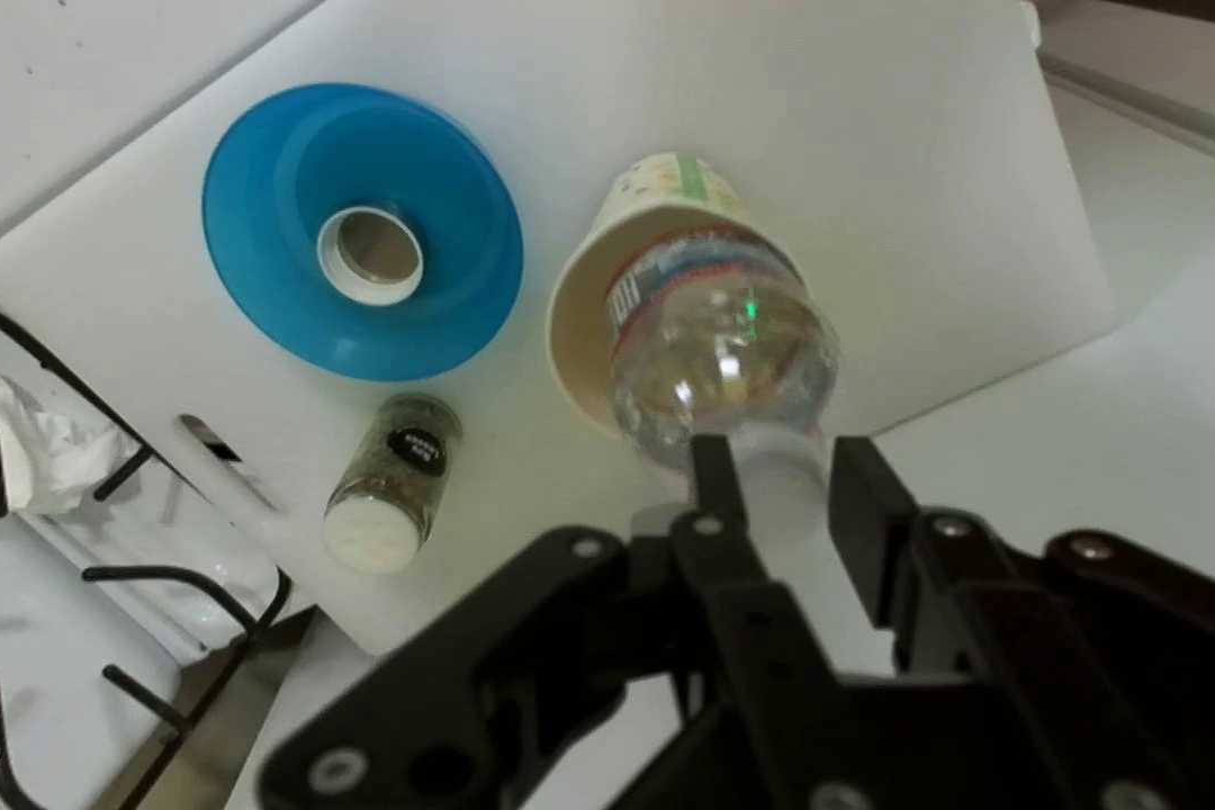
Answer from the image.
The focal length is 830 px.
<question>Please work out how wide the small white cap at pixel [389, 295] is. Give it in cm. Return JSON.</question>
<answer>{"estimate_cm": 4}</answer>
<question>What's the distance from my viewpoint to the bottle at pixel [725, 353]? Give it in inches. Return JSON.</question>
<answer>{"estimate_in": 8}</answer>
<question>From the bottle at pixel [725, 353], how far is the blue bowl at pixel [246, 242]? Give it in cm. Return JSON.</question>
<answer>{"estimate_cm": 22}</answer>
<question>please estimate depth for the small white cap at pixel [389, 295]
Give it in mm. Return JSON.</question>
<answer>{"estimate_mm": 362}</answer>
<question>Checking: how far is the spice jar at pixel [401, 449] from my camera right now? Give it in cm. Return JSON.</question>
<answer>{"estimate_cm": 36}</answer>
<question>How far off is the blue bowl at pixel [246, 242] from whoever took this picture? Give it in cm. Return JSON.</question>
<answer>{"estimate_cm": 33}</answer>
